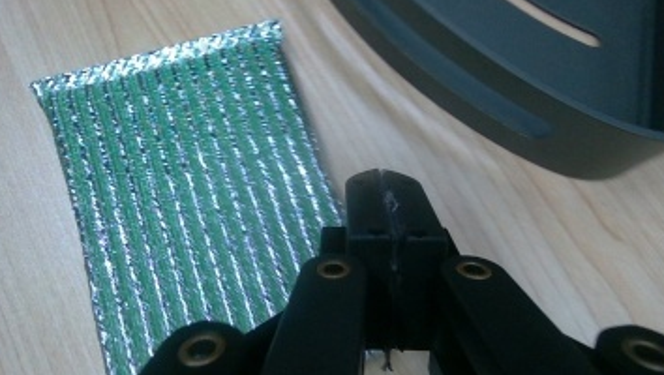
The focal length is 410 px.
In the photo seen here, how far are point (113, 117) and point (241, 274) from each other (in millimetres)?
78

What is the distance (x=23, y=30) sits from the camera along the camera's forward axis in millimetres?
167

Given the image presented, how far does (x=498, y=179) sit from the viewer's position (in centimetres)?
16.4

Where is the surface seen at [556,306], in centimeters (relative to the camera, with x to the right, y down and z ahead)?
(8.4, 4.5, 15.1)

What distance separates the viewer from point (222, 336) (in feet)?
0.20

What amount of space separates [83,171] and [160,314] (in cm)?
6.0

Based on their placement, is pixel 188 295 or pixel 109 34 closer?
pixel 188 295

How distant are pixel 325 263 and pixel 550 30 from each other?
0.568 feet

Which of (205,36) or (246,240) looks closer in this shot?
(246,240)

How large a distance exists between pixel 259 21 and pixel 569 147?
0.14m

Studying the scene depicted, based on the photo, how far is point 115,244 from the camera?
0.475 feet

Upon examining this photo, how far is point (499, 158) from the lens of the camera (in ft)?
0.55

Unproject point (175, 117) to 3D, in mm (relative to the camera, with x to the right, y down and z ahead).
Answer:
(-60, -27, 158)

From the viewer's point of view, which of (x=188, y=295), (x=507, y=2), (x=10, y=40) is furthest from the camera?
(x=507, y=2)

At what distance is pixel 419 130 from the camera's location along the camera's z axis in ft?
0.55

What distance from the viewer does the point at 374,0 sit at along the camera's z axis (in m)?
0.17

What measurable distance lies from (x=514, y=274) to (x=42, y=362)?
6.56 inches

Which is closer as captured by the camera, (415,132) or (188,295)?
(188,295)

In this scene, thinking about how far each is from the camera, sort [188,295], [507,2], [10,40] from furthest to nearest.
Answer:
1. [507,2]
2. [10,40]
3. [188,295]

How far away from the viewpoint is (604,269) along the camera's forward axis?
156mm

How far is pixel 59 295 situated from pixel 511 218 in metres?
0.17

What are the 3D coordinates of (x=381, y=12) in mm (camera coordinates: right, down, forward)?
(20, -72, 166)

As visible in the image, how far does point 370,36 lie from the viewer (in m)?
0.17
